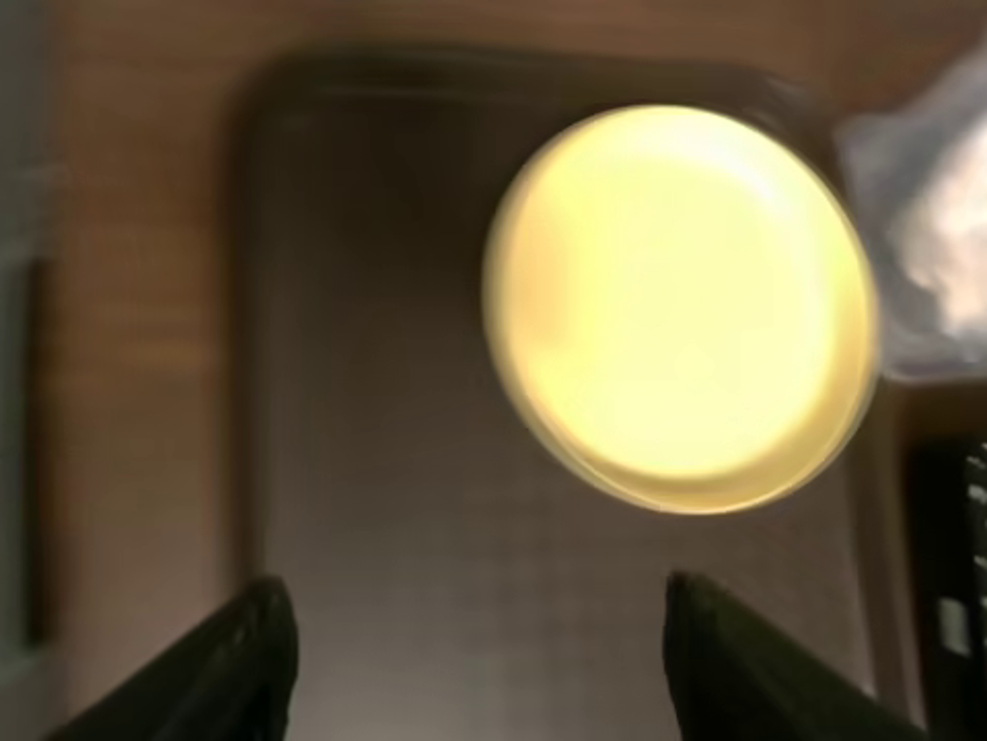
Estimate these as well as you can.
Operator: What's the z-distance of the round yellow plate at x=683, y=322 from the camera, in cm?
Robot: 31.2 cm.
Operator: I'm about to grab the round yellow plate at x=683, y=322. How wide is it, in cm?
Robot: I'd say 18.6 cm.
